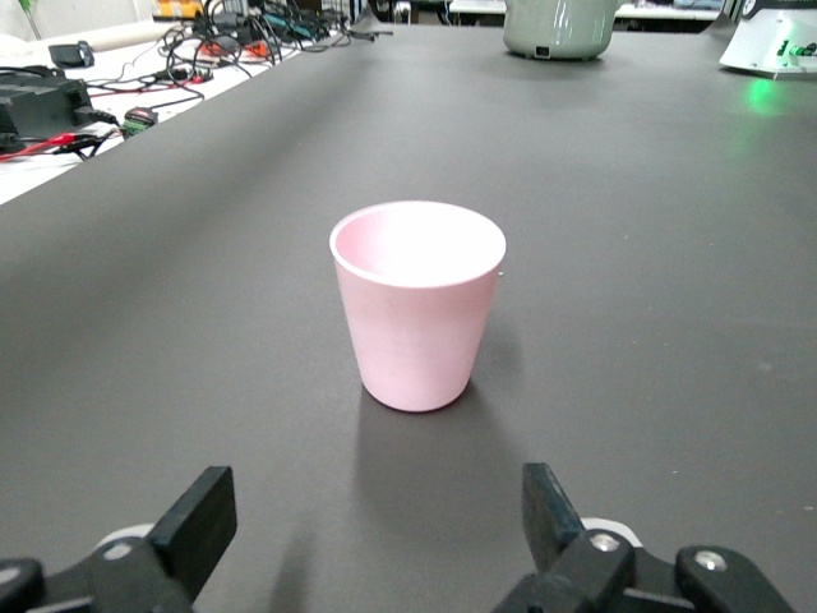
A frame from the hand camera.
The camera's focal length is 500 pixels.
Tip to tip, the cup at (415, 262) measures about 9.9 centimetres.
